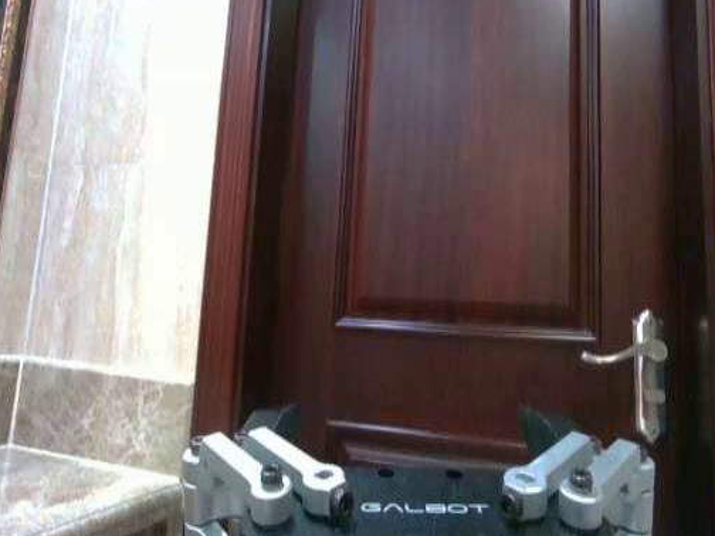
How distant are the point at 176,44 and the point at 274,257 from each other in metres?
0.375

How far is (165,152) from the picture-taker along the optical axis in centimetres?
88.7

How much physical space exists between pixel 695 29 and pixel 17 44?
3.706ft

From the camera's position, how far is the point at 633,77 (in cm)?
73.7

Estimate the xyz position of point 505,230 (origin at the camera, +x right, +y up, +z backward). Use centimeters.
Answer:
(25.4, 4.8, -77.1)

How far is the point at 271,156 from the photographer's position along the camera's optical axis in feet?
2.786

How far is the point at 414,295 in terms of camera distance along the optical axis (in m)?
0.803

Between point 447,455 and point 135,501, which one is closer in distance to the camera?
point 135,501

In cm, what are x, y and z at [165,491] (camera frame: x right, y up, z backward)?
(-29.0, -25.5, -72.3)

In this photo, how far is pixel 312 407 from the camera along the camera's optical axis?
82.8cm

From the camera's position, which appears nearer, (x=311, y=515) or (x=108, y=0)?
(x=311, y=515)

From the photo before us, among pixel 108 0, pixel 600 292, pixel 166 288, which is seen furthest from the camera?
pixel 108 0

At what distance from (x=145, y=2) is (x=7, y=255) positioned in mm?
448

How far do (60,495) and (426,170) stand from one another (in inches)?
26.15

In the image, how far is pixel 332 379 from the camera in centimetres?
82.6

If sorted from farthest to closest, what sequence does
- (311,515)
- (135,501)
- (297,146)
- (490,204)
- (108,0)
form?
(108,0), (297,146), (490,204), (135,501), (311,515)

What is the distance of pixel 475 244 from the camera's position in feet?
2.570

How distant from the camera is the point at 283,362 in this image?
0.856 metres

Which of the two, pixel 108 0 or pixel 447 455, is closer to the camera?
pixel 447 455

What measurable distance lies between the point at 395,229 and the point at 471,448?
1.018 feet

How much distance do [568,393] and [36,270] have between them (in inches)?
38.75

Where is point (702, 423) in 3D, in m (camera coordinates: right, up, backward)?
(0.469, -0.158, -0.594)

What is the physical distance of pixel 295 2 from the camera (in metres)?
0.929
